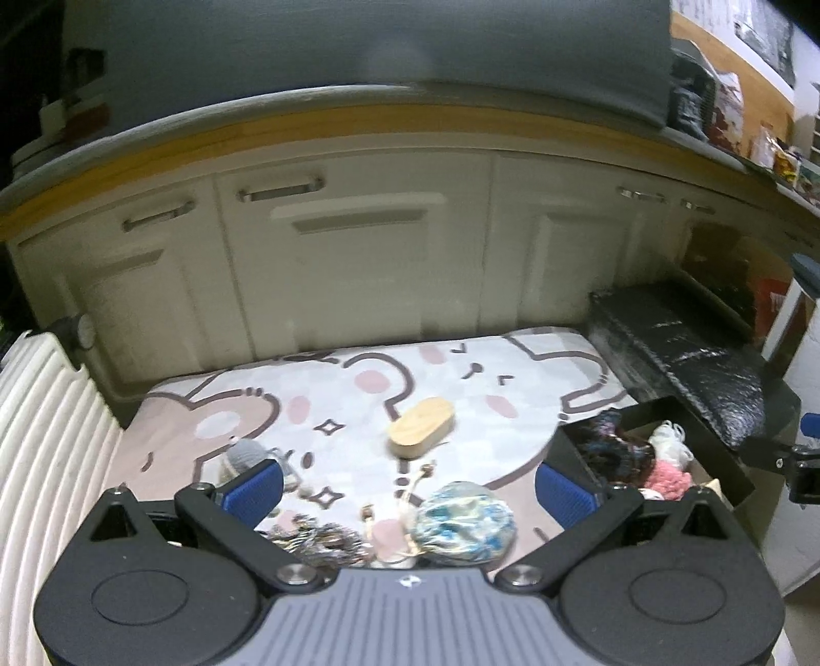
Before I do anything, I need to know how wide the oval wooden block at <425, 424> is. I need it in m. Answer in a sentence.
The breadth of the oval wooden block at <425, 424> is about 0.049 metres.
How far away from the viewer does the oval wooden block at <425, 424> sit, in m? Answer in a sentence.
The camera sees the oval wooden block at <425, 424> at a depth of 0.422 metres.
